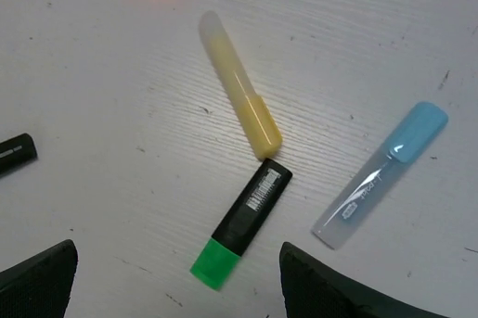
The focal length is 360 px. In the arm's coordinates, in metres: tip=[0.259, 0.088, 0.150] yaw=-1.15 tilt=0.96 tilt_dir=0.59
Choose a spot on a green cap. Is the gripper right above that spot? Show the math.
Green cap: pixel (215, 261)
Going straight down, the gripper lands at: (222, 240)
Error right in the picture: about -0.005 m
Error up in the picture: about -0.015 m
Picture right, in the arm's axes = (cos(yaw), sin(yaw)) = (cos(-1.15), sin(-1.15)) = (0.408, -0.913)
Picture up, in the arm's axes = (-sin(yaw), cos(yaw)) = (0.913, 0.408)
Move = error right * picture right + error up * picture up = -0.005 * (0.408, -0.913) + (-0.015) * (0.913, 0.408) = (-0.016, -0.002) m
Goal = tip + move = (0.259, 0.088) + (-0.016, -0.002) = (0.243, 0.086) m
Distance to move = sqrt((-0.016)^2 + (-0.002)^2) = 0.016 m
Lined up (within 0.02 m)? 0.016 < 0.02, so yes
